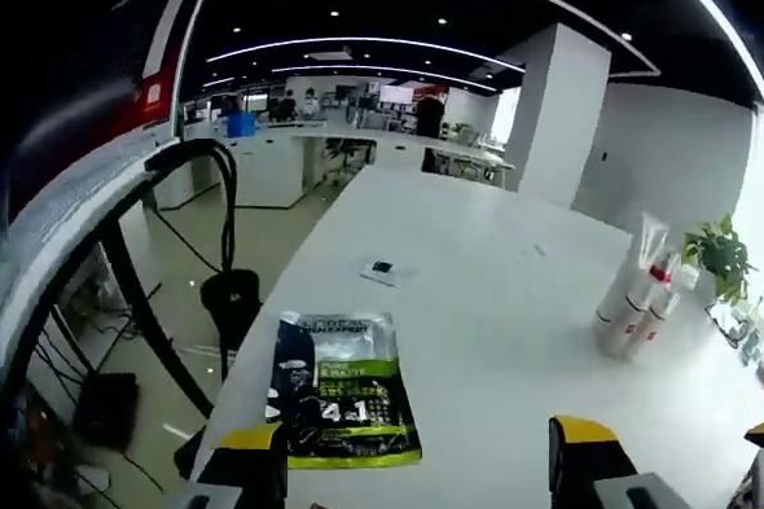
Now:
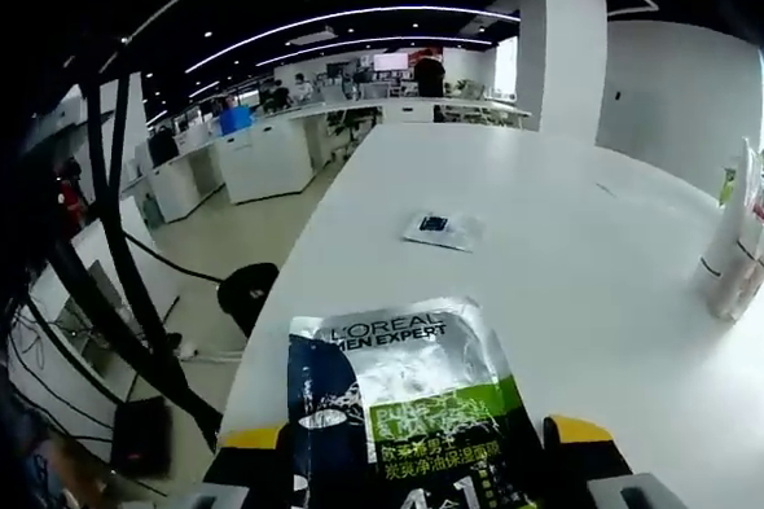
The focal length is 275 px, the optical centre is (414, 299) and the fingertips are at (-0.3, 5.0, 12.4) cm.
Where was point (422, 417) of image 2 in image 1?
[344, 370]
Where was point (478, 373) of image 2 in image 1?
[379, 354]
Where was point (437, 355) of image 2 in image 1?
[360, 342]
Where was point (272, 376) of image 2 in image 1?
[267, 341]
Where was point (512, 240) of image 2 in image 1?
[434, 283]
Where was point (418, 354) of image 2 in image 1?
[350, 340]
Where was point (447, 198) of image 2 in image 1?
[402, 245]
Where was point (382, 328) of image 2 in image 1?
[333, 324]
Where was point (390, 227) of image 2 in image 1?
[354, 265]
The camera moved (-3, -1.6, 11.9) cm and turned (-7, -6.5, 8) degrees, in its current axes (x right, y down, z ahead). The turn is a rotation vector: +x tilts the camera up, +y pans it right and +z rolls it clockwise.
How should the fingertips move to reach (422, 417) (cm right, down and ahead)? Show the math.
Match in image 1: (344, 370)
Lens distortion: small
Corrected for the turn = (344, 370) rotated by (7, 6.5, -8) degrees = (385, 341)
Shift in y = 341 − 417 = -76 px
Pixels from centre = 341 − 299 = 42 px
Depth = (focal length × move down − pixels from centre × move ahead) / shift = (275 × (-1.6) − 42 × 11.9) / (-76) = (-440 − 499.8) / (-76) = -939.8 / (-76) = 12.4 cm
Right of the camera ≈ 0.4 cm
Down from the camera ≈ 5.7 cm
Offset = (right, down, depth) − fingertips = (0.4, 5.7, 12.4) − (-0.3, 5.0, 12.4) = (0.7, 0.7, 0.0) cm
Between the fingers? yes
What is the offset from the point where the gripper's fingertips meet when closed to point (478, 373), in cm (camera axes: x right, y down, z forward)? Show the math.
Match in image 1: (379, 354)
Lens distortion: small
Corrected for the turn = (379, 354) rotated by (7, 6.5, -8) degrees = (416, 322)
Shift in x = 416 − 478 = -62 px
Pixels from centre = 416 − 414 = 2 px
Depth = (focal length × move right − pixels from centre × move ahead) / shift = (275 × (-3) − 2 × 11.9) / (-62) = (-825 − 23.8) / (-62) = -848.8 / (-62) = 13.7 cm
Right of the camera ≈ 3.4 cm
Down from the camera ≈ 3.9 cm
Offset = (right, down, depth) − fingertips = (3.4, 3.9, 13.7) − (-0.3, 5.0, 12.4) = (3.7, -1.1, 1.3) cm
Between the fingers? maybe
